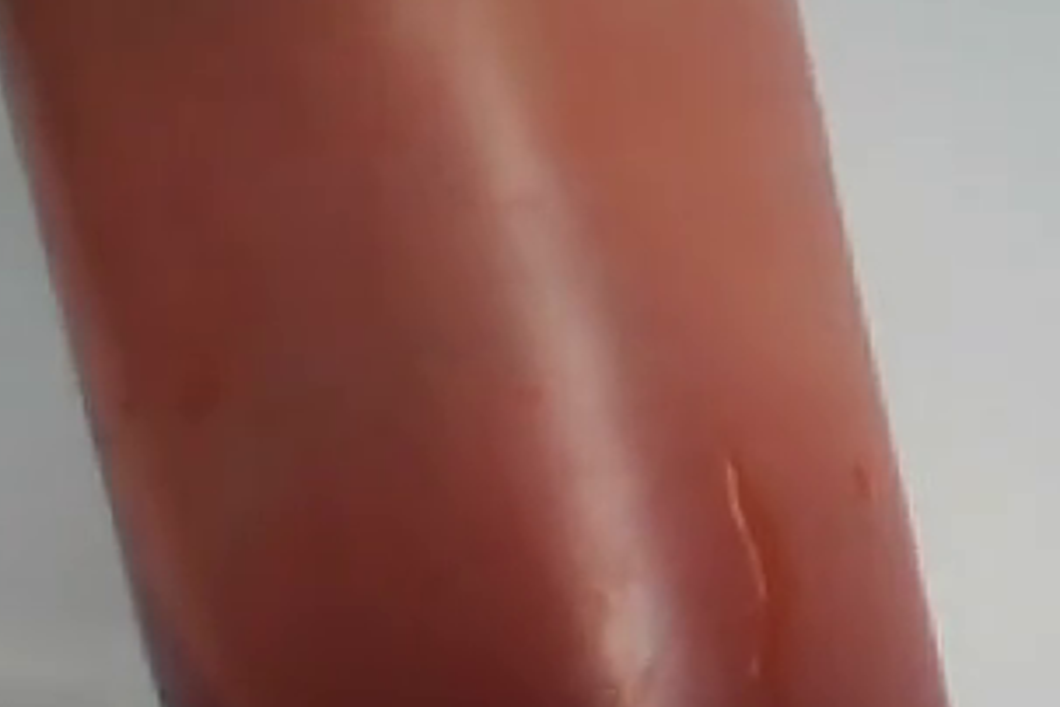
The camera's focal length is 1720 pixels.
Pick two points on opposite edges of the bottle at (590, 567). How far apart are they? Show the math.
True size: about 6.5 cm
Edges: (154, 661), (900, 502)
Apparent size = sqrt((900 - 154)^2 + (661 - 502)^2) = 763 px
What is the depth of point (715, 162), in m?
0.132
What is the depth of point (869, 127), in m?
0.488
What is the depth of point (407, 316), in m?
0.127
